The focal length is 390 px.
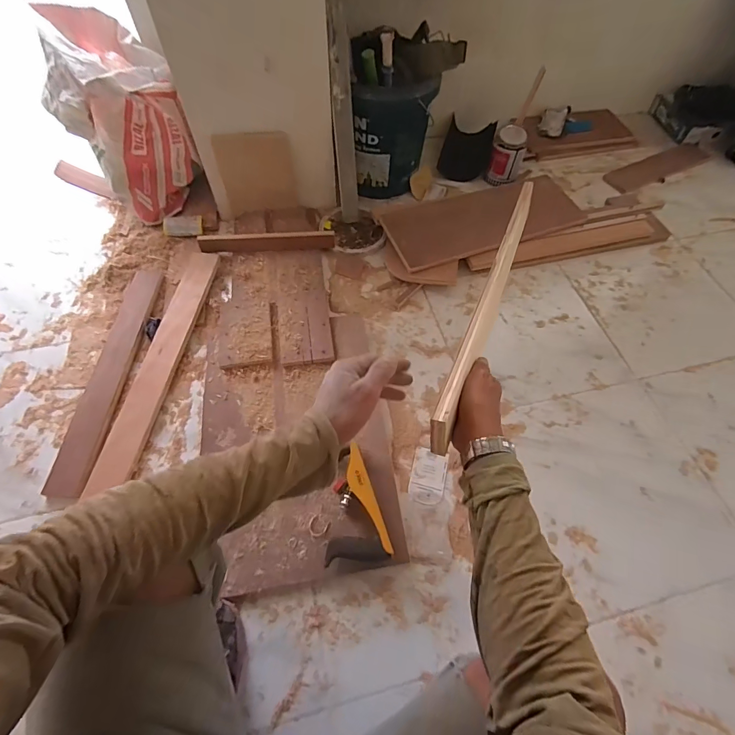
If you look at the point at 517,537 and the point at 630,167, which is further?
the point at 630,167

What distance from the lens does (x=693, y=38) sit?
4.242 feet

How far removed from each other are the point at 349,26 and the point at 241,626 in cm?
137.2

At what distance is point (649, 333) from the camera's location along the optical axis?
96.8 centimetres

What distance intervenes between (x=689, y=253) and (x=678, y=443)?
61.5 centimetres

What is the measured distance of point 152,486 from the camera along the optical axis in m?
0.326

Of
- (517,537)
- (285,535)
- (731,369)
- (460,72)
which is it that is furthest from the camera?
(460,72)

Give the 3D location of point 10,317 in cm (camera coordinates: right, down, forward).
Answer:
(-93.3, -13.0, 101.7)

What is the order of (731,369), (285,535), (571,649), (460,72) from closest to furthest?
(571,649) → (285,535) → (731,369) → (460,72)

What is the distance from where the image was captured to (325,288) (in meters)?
1.020

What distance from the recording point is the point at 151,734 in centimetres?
34.4

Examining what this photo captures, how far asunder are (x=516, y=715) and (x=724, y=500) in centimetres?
74.0

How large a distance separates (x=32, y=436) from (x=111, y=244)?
58.7cm

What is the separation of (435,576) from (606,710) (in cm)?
43.1

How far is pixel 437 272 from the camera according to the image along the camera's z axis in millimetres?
1000

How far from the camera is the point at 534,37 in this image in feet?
4.011

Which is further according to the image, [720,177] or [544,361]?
[720,177]

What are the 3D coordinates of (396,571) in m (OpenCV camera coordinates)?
(0.051, 0.361, 0.690)

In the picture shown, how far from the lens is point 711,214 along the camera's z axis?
3.904 feet

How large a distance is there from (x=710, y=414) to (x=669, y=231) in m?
0.587

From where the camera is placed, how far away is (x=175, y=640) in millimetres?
372

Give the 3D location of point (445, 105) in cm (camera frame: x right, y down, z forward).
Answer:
(26.4, -89.5, 132.8)

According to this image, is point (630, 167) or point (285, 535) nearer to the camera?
point (285, 535)
